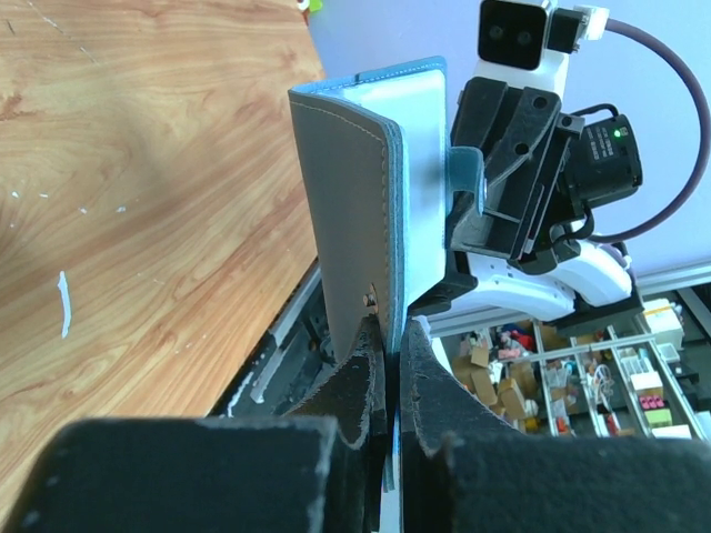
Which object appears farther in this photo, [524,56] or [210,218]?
[210,218]

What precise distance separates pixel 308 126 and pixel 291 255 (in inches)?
13.71

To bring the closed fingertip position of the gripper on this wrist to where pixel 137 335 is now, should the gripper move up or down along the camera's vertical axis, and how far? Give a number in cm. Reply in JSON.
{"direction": "down", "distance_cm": 2.1}

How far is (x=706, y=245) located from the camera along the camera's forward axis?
71.9 centimetres

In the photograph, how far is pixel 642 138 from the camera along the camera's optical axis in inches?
26.54

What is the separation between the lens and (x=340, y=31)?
2.376ft

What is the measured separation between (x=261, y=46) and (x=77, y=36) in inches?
10.26

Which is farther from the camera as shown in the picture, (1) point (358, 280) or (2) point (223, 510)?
(1) point (358, 280)

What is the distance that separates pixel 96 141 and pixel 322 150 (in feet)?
0.72

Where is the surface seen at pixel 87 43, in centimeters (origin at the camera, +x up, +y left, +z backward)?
(13.6, 16.2, -30.7)

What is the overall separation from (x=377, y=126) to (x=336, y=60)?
0.70 meters

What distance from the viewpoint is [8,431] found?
0.21 metres

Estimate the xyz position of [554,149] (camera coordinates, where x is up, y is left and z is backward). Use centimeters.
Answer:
(7.3, -12.3, -28.7)

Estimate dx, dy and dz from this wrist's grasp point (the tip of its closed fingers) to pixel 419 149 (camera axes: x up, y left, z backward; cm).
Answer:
(6.4, -1.2, -3.4)

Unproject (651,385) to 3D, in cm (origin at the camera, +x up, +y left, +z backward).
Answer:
(-107.1, -265.2, -404.8)

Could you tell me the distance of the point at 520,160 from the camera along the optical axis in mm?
261

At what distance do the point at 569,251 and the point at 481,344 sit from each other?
3.95 m

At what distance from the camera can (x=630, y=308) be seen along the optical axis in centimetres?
55.9

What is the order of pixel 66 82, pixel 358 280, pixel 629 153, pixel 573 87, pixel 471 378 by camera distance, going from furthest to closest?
1. pixel 471 378
2. pixel 573 87
3. pixel 629 153
4. pixel 66 82
5. pixel 358 280

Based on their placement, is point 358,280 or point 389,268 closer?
point 389,268

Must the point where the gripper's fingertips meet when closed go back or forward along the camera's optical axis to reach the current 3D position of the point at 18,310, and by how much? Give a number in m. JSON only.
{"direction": "forward", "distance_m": 0.082}

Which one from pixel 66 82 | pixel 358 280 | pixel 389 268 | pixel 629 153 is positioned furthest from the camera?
pixel 629 153

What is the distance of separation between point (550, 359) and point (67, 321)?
499.3 centimetres

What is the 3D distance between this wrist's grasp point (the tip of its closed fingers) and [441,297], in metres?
0.34

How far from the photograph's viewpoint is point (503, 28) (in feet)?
0.94

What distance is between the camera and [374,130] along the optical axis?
10.9 cm

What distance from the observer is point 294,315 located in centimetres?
46.2
